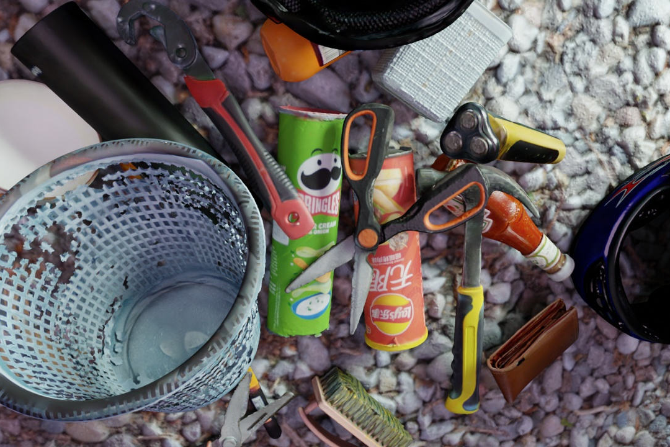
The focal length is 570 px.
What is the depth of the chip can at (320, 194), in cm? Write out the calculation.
Edges: (313, 109), (299, 335)
Actual size across the view ≈ 23.6 cm
Size in pixels = √((313 - 299)² + (335 - 109)²) = 226 px
Distance from the camera = focal length × actual size / size in pixels = 570 × 23.6 / 226 = 59.5 cm
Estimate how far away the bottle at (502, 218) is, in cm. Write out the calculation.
Edges: (431, 167), (573, 269)
Actual size across the view ≈ 19.8 cm
Size in pixels = √((573 - 431)² + (269 - 167)²) = 175 px
Distance from the camera = focal length × actual size / size in pixels = 570 × 19.8 / 175 = 64.5 cm
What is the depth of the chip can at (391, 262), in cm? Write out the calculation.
Edges: (388, 150), (404, 349)
Actual size across the view ≈ 21.7 cm
Size in pixels = √((404 - 388)² + (349 - 150)²) = 200 px
Distance from the camera = focal length × actual size / size in pixels = 570 × 21.7 / 200 = 61.8 cm
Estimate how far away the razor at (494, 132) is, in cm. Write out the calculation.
Edges: (451, 116), (558, 163)
Actual size across the view ≈ 12.3 cm
Size in pixels = √((558 - 451)² + (163 - 116)²) = 117 px
Distance from the camera = focal length × actual size / size in pixels = 570 × 12.3 / 117 = 59.9 cm
